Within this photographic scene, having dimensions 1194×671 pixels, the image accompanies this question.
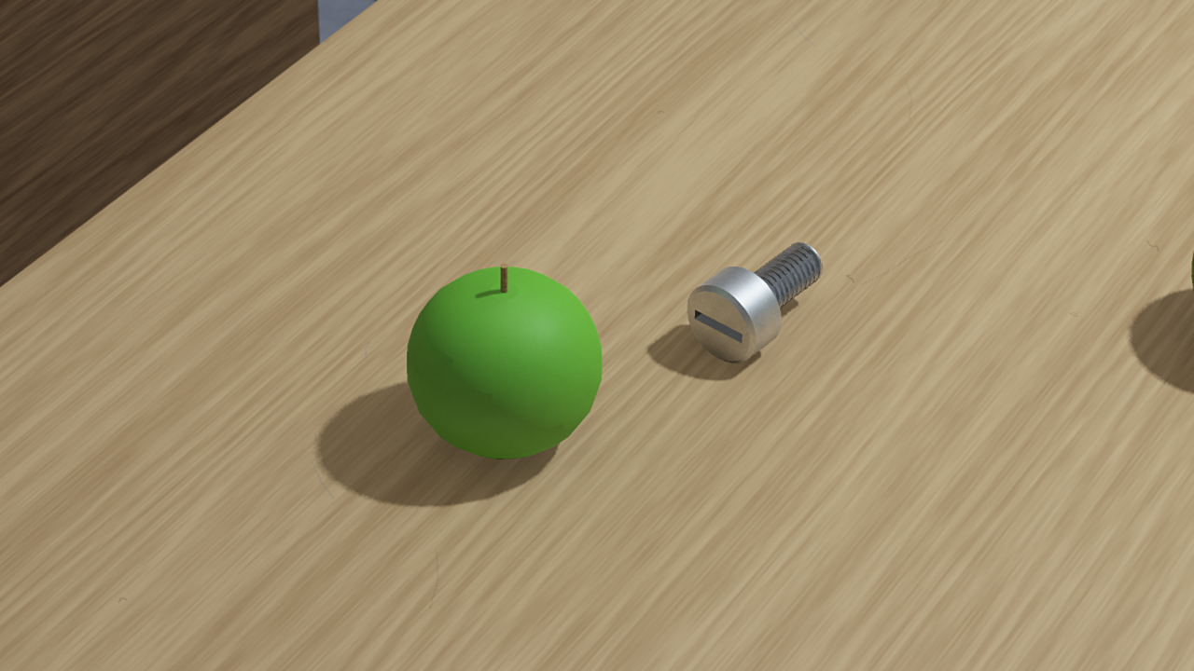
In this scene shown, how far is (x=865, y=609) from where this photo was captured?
0.929m

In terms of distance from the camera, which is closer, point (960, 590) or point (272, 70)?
point (960, 590)

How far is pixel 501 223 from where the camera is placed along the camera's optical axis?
1088 mm

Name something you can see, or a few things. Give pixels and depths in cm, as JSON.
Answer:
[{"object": "bolt", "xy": [749, 303], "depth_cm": 100.8}]

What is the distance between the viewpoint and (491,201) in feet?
3.605

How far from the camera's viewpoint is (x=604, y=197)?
110.3 centimetres

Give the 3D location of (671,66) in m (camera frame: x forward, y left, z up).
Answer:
(1.174, -0.029, 0.107)

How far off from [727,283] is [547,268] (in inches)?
3.30

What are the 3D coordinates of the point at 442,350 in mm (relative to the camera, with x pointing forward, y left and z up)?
(950, 50, -5)

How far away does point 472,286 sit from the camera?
37.84 inches

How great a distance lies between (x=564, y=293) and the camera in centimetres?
96.6

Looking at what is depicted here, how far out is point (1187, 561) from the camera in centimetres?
94.9

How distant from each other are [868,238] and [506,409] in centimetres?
19.8

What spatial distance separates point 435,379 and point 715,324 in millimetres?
117

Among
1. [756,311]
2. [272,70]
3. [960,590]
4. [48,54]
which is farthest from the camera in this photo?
[272,70]

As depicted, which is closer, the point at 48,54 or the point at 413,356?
the point at 413,356

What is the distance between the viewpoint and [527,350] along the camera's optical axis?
3.102 feet

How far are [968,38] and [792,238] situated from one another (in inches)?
6.25
